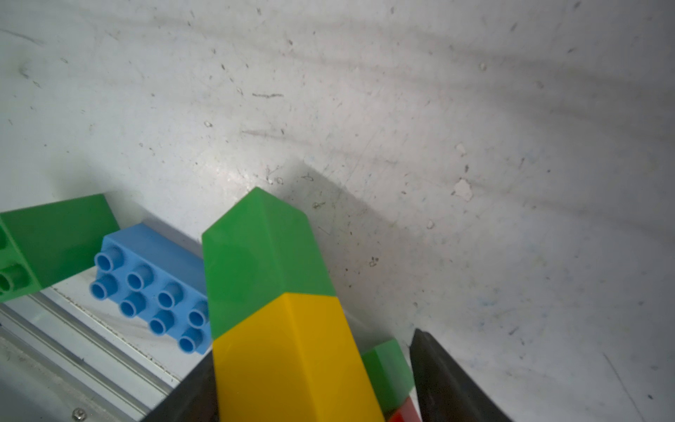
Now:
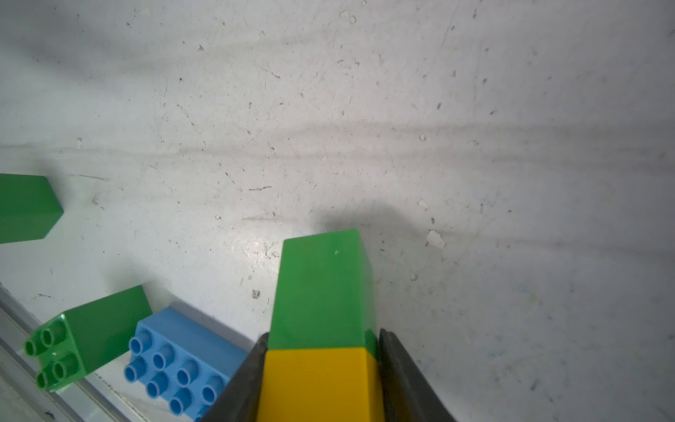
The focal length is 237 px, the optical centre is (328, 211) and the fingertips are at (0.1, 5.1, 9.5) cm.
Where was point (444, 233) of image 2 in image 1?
[475, 184]
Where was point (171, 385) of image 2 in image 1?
[149, 305]
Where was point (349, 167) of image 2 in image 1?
[386, 88]
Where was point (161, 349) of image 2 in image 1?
[137, 269]
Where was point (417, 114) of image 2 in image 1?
[485, 33]
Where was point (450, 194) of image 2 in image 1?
[493, 142]
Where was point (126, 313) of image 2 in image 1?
[85, 224]
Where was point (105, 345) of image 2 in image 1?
[62, 258]
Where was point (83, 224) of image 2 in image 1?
[9, 103]
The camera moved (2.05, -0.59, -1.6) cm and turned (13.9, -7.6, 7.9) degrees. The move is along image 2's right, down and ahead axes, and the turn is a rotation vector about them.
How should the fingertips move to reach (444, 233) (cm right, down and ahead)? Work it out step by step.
In image 1: (475, 184)
Lens distortion: small
With the camera's turn undone = (475, 184) rotated by (-13.9, 7.6, -7.9) degrees = (519, 218)
Parallax in x = 519 - 444 = 75 px
Pixels from centre = 519 - 328 = 191 px
Depth = (focal length × move right - pixels from centre × move ahead) / parallax = (237 × 2.05 - 191 × (-1.6)) / 75 = (485.85 - (-305.6)) / 75 = 791.45 / 75 = 10.6 cm
Right of the camera = (x - centre x) × depth / focal length = (444 - 328) × 10.6 / 237 = 5.2 cm
Down from the camera = (y - centre y) × depth / focal length = (233 - 211) × 10.6 / 237 = 1.0 cm
Offset = (right, down, depth) - fingertips = (5.2, 1.0, 10.6) - (0.1, 5.1, 9.5) = (5.1, -4.1, 1.1) cm
Between the fingers? no
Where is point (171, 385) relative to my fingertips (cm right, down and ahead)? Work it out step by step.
In image 1: (149, 305)
Lens distortion: small
With the camera's turn undone = (149, 305) rotated by (-13.9, 7.6, -7.9) degrees = (192, 392)
Parallax in x = 192 - 171 = 21 px
Pixels from centre = 192 - 328 = -136 px
Depth = (focal length × move right - pixels from centre × move ahead) / parallax = (237 × 2.05 - (-136) × (-1.6)) / 21 = (485.85 - 217.6) / 21 = 268.25 / 21 = 12.8 cm
Right of the camera ≈ -8.5 cm
Down from the camera ≈ 8.8 cm
Offset = (right, down, depth) - fingertips = (-8.5, 8.8, 12.8) - (0.1, 5.1, 9.5) = (-8.6, 3.7, 3.3) cm
Between the fingers? no
